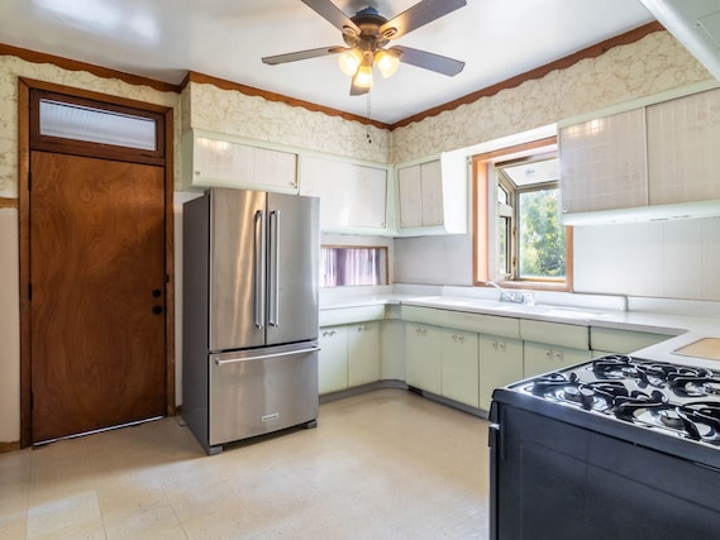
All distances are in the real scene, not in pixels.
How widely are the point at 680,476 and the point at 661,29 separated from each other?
2693mm

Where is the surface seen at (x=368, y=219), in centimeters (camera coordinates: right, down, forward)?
(9, -51, 415)

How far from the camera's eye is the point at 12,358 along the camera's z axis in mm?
2736

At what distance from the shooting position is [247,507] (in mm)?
2100

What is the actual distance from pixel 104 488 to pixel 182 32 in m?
2.74

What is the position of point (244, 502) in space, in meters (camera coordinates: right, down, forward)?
(-0.60, 1.21, 2.14)

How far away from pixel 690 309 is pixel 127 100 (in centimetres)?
416

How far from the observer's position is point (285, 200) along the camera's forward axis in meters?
2.95

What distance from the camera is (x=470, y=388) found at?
10.7 feet

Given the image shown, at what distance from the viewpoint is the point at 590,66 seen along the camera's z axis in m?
2.81

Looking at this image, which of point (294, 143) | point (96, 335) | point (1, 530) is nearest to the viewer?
point (1, 530)

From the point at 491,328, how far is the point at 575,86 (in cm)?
179

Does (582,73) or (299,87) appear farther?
(299,87)

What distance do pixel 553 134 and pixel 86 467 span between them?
400cm

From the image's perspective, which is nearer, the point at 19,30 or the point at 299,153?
the point at 19,30

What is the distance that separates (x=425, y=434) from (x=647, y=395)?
6.58 ft

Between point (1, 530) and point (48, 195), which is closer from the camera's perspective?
point (1, 530)

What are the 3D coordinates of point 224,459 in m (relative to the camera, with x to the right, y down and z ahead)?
(-0.86, 1.20, 2.61)

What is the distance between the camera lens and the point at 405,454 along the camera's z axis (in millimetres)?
2668

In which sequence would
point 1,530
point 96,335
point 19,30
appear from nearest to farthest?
point 1,530, point 19,30, point 96,335

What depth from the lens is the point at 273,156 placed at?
11.5 ft

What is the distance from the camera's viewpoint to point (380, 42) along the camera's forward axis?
7.54 ft

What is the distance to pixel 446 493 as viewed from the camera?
2.22m
